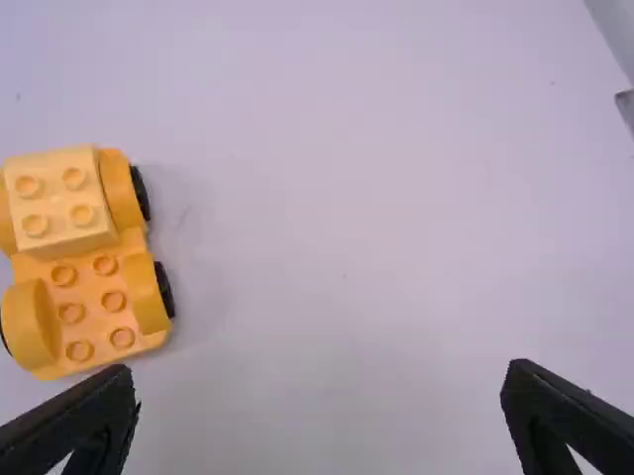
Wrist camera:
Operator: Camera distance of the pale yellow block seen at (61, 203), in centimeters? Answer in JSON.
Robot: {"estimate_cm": 15.0}
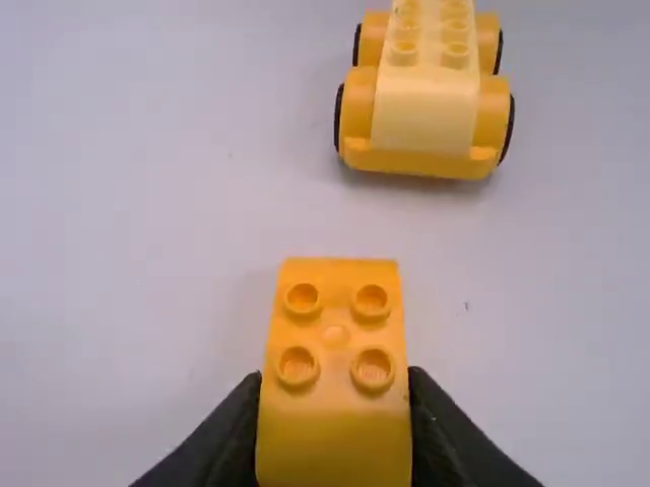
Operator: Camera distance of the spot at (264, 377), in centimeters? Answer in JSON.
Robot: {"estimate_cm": 8.5}
